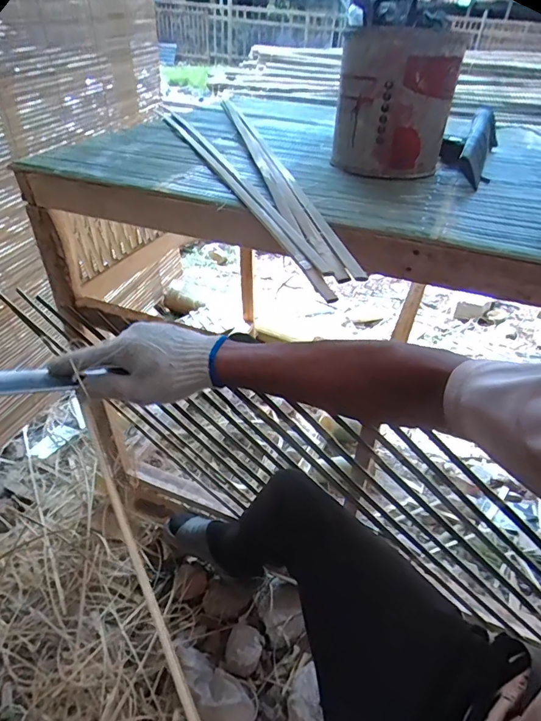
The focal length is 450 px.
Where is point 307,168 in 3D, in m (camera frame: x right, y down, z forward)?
(0.060, -0.307, 0.717)

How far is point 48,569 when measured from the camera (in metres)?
0.972

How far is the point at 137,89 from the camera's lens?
1393mm

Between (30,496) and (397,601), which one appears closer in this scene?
(397,601)

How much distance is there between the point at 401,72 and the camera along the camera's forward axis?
0.599m

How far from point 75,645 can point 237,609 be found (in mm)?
317

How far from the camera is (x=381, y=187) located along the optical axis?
2.110ft

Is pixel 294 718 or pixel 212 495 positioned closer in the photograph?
pixel 294 718

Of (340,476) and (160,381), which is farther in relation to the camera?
(340,476)

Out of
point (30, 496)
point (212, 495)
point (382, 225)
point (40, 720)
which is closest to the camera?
point (382, 225)

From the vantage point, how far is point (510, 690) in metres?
0.419

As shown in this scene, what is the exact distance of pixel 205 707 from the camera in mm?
764

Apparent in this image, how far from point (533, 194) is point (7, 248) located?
1.954 m

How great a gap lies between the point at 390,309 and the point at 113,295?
1101 mm

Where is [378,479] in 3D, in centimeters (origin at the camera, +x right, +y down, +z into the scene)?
(18.1, 19.9, 74.7)

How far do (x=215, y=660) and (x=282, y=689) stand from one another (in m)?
0.135

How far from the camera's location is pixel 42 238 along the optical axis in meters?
0.755

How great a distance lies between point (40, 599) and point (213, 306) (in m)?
1.086

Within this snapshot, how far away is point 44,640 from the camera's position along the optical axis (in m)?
0.867

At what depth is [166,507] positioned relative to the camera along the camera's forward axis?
1090mm

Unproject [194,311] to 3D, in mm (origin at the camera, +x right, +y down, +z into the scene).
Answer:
(-297, -191, 1740)

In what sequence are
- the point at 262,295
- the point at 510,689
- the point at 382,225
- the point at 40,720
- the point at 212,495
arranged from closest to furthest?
the point at 510,689, the point at 382,225, the point at 40,720, the point at 212,495, the point at 262,295

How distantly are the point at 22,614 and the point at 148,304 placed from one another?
1.123 m
